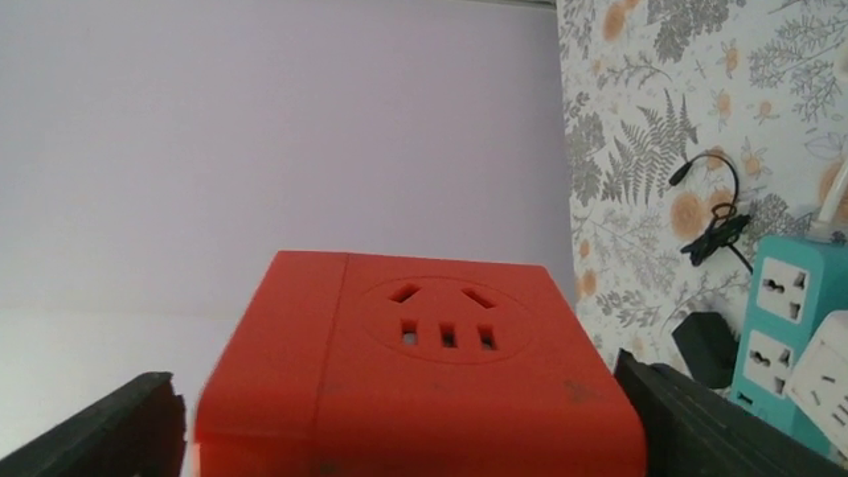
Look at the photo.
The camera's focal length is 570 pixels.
<question>If pixel size alone were used to judge real size, would that method underestimate or overestimate the power strip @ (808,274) relative to the red cube socket? Format: JSON</question>
<answer>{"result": "underestimate"}</answer>
<question>To make space for a caption beside the red cube socket, away from the power strip, should the image be padded on the right or left edge? Format: JSON</question>
<answer>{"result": "left"}</answer>
<question>If a second camera were placed far out along the first camera's view direction, facing back at it, which object would it see as more distant, the power strip or the red cube socket? Format: JSON</question>
<answer>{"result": "the red cube socket"}</answer>
<question>From the camera, which is not to the right of the other, the power strip or the red cube socket? Format: JSON</question>
<answer>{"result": "the red cube socket"}</answer>
